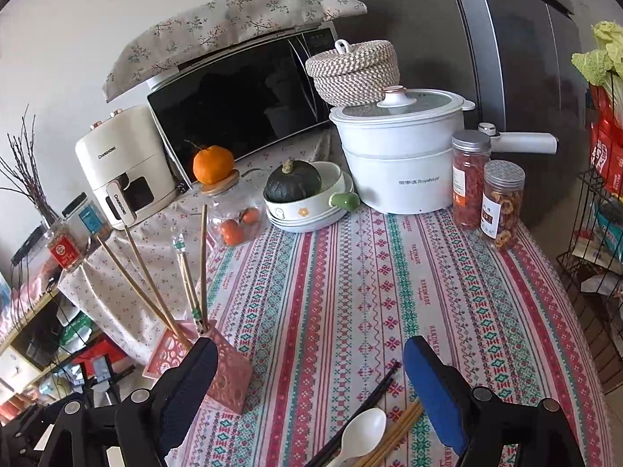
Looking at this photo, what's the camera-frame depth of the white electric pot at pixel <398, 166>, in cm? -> I'd estimate 35.9 cm.
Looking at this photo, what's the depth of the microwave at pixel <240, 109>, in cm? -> I'd estimate 50.9 cm.
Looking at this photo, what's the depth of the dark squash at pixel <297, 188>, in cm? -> I'd estimate 43.8 cm.
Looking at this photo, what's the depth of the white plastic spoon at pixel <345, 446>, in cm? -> I'd estimate 21.4 cm.
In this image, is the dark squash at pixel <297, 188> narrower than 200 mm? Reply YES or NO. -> YES
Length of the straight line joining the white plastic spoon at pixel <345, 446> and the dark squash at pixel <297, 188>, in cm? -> Close to 38.1 cm.
